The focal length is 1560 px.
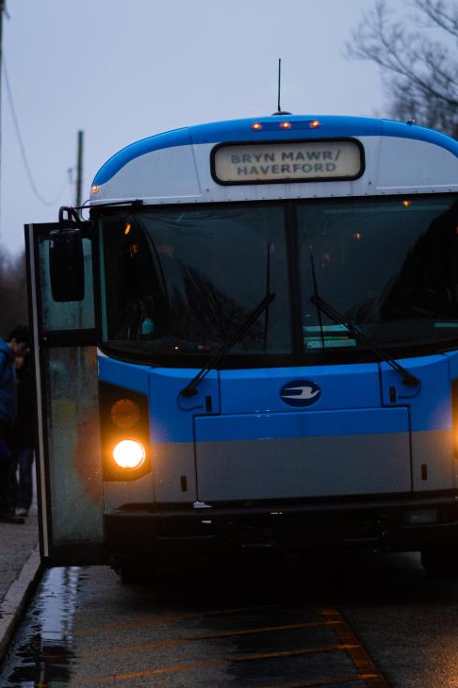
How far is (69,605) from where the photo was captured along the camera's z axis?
10442mm

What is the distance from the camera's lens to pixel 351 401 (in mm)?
9394

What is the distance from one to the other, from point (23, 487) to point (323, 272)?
753cm

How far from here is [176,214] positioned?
31.8ft

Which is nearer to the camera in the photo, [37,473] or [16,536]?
[37,473]

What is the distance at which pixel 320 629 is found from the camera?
8.91m

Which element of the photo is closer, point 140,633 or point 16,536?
point 140,633

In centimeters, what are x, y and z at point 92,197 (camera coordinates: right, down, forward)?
(-87, -93, 989)

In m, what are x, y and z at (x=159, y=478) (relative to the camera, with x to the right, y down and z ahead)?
(-0.42, 0.81, 9.39)

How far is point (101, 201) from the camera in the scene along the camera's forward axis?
9.76 meters

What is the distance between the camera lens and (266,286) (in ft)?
31.2

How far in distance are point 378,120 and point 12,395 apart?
20.1ft

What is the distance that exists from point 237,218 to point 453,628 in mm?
2785

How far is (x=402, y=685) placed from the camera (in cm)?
729

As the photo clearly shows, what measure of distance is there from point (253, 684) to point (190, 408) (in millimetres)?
2331

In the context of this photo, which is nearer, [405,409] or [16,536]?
[405,409]

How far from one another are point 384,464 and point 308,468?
464 millimetres

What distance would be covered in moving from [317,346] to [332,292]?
0.35 metres

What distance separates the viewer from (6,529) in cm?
1463

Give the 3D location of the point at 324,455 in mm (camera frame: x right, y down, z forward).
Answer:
(573, 668, 9374)

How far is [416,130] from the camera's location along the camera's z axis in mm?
9863
